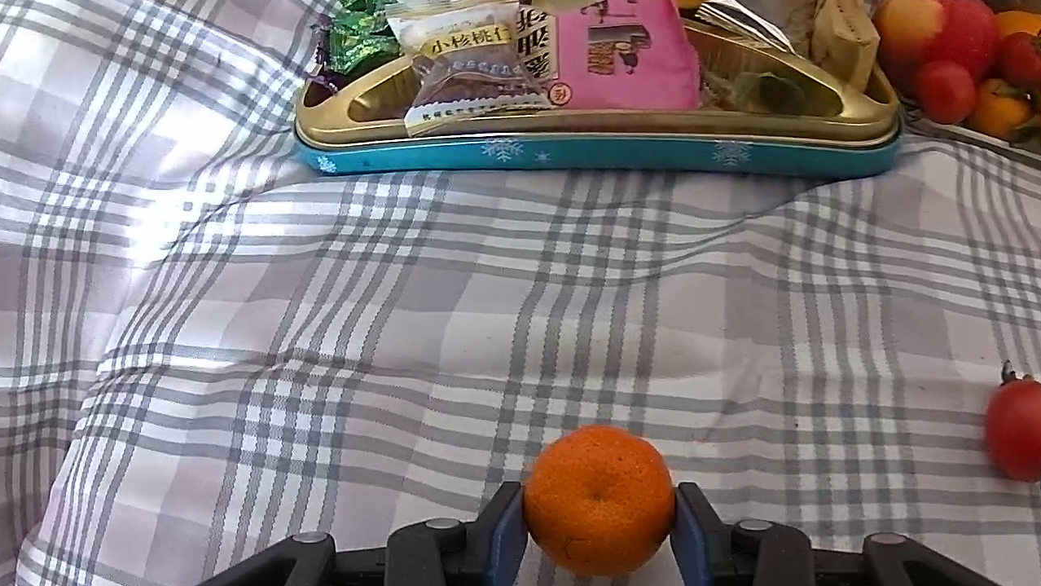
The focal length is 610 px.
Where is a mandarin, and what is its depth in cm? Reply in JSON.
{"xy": [599, 499], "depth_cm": 13.6}
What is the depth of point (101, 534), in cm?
16.5
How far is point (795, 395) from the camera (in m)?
0.20
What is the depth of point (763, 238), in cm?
23.8
